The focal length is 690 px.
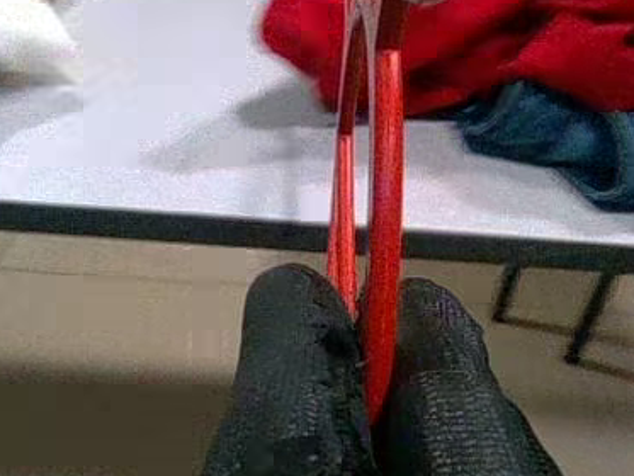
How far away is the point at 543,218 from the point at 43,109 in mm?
249

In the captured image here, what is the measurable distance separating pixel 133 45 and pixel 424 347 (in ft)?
1.303

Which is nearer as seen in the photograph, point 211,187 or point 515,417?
point 515,417

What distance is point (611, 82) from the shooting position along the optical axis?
12.09 inches

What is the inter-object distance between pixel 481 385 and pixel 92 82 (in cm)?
35.1

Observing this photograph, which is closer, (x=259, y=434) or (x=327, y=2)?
(x=259, y=434)

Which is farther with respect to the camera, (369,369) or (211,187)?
(211,187)

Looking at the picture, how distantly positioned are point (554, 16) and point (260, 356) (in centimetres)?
30.6

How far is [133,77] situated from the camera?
386mm

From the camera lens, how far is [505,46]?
333 mm

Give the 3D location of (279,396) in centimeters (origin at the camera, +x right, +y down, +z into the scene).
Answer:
(-0.3, 1.5, 6.2)

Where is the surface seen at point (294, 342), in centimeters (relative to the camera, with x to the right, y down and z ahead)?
(-0.2, 1.1, 7.0)

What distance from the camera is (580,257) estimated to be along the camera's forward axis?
29.8 centimetres

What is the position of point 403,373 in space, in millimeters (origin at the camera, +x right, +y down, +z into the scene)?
(9, 14, 70)

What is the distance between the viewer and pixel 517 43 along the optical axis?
333 mm

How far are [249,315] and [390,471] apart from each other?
25mm

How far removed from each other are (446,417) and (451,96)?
1.029 ft

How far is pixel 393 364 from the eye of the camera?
0.072 m

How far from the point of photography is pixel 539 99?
322 millimetres

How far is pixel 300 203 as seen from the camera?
0.980 ft

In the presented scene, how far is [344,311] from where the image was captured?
0.078m
